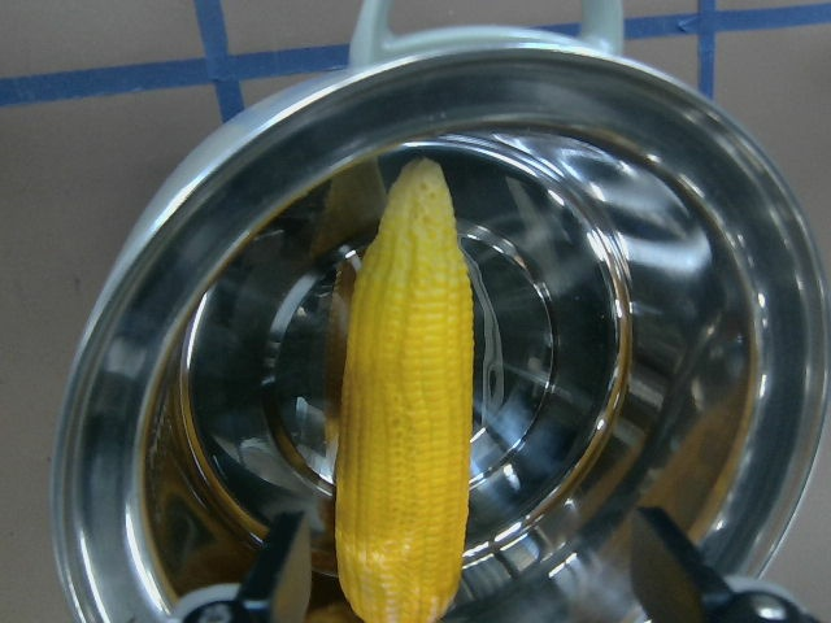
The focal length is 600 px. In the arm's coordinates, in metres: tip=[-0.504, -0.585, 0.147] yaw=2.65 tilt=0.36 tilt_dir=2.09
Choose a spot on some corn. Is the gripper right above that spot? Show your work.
Corn: at (403, 466)
Spot straight below the gripper: (402, 428)
Gap right in the picture ≈ 0.000 m
Gap up in the picture ≈ -0.015 m
Picture right, in the arm's axes = (cos(yaw), sin(yaw)) = (cos(2.65), sin(2.65)) = (-0.882, 0.472)
Picture up, in the arm's axes = (-sin(yaw), cos(yaw)) = (-0.472, -0.882)
Move = gap right * picture right + gap up * picture up = 0.000 * (-0.882, 0.472) + (-0.015) * (-0.472, -0.882) = (0.007, 0.013) m
Goal = tip + move = (-0.504, -0.585) + (0.007, 0.013) = (-0.497, -0.572) m
Distance to move = sqrt(0.007^2 + 0.013^2) = 0.015 m
Lined up (within 0.02 m)? 0.015 < 0.02, so yes
